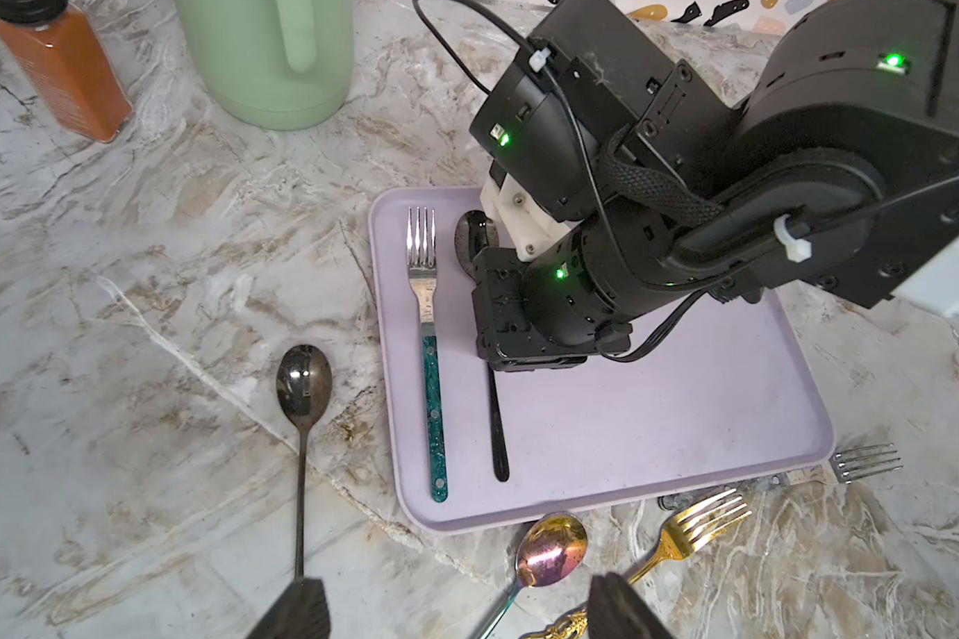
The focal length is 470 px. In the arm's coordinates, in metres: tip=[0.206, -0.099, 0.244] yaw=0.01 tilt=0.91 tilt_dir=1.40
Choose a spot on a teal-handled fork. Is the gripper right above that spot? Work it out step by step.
Teal-handled fork: pixel (422, 260)
Spot straight below the gripper: (387, 567)
Gap right in the image: about 0.015 m
Gap up in the image: about 0.214 m
Image right, in the arm's axes = (cos(yaw), sin(yaw)) = (cos(0.01), sin(0.01)) = (1.000, 0.010)
Image up, in the arm's axes = (-sin(yaw), cos(yaw)) = (-0.010, 1.000)
Move = gap right * image right + gap up * image up = 0.015 * (1.000, 0.010) + 0.214 * (-0.010, 1.000) = (0.013, 0.214) m
New position = tip + move = (0.206, -0.099) + (0.013, 0.214) = (0.219, 0.115) m
Distance to move = sqrt(0.013^2 + 0.214^2) = 0.214 m
Lined up (within 0.02 m)? 0.214 >= 0.02, so no
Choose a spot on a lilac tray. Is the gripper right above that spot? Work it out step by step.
Lilac tray: pixel (709, 414)
Spot straight below the gripper: (387, 567)
Gap right in the image: about 0.261 m
Gap up in the image: about 0.105 m
Image right, in the arm's axes = (cos(yaw), sin(yaw)) = (cos(0.01), sin(0.01)) = (1.000, 0.010)
Image up, in the arm's axes = (-sin(yaw), cos(yaw)) = (-0.010, 1.000)
Move = gap right * image right + gap up * image up = 0.261 * (1.000, 0.010) + 0.105 * (-0.010, 1.000) = (0.260, 0.108) m
New position = tip + move = (0.206, -0.099) + (0.260, 0.108) = (0.466, 0.009) m
Distance to move = sqrt(0.260^2 + 0.108^2) = 0.282 m
Lined up (within 0.02 m)? 0.282 >= 0.02, so no
